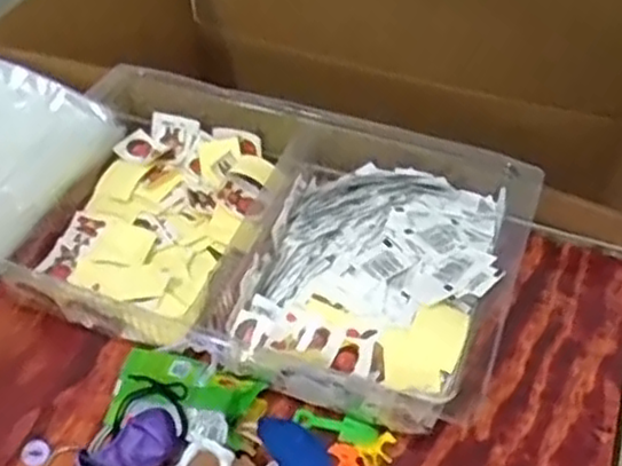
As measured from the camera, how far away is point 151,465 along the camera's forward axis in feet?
1.39

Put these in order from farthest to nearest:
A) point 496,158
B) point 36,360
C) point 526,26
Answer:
point 526,26
point 496,158
point 36,360

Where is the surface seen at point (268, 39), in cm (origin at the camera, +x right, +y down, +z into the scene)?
(-5.2, -23.8, 97.0)

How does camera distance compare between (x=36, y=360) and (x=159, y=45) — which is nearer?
(x=36, y=360)

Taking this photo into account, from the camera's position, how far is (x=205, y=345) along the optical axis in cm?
44.4

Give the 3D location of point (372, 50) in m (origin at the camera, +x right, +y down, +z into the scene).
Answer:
(0.074, -0.217, 0.939)

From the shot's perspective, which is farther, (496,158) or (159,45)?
(159,45)

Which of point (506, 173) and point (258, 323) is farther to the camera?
point (506, 173)

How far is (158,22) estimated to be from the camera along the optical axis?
0.97 meters

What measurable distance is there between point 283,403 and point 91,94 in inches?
11.33

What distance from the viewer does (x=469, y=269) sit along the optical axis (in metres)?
0.46

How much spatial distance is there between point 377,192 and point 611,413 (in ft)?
0.64

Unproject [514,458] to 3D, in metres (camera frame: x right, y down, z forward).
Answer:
(0.114, 0.127, 0.434)

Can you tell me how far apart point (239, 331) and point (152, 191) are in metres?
0.15

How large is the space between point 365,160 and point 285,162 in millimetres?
61

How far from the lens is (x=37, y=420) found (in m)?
0.45

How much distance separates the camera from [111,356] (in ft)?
1.57

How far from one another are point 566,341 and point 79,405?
0.30 meters

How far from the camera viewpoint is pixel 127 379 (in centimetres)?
44.8

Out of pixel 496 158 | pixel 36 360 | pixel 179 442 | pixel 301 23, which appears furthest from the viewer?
pixel 301 23

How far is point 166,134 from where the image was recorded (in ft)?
1.96

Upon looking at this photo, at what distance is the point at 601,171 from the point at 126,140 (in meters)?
0.53

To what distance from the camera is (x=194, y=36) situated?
38.68 inches
